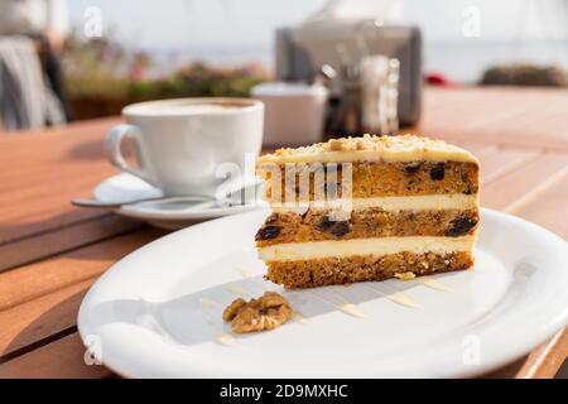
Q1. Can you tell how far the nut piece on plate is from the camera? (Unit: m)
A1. Estimated at 0.514 m.

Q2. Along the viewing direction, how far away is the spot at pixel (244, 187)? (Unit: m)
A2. The depth is 0.722 m.

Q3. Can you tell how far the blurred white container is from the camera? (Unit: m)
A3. Somewhere near 0.959 m.

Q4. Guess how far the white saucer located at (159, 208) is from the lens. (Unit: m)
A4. Close to 0.686 m.

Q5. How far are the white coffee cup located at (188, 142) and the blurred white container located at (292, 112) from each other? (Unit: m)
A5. 0.263 m or so.

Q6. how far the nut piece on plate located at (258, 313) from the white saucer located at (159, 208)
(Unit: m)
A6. ~0.194 m

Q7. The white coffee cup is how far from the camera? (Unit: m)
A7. Roughly 0.711 m from the viewpoint.

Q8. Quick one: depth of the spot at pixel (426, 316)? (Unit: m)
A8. Roughly 0.517 m.

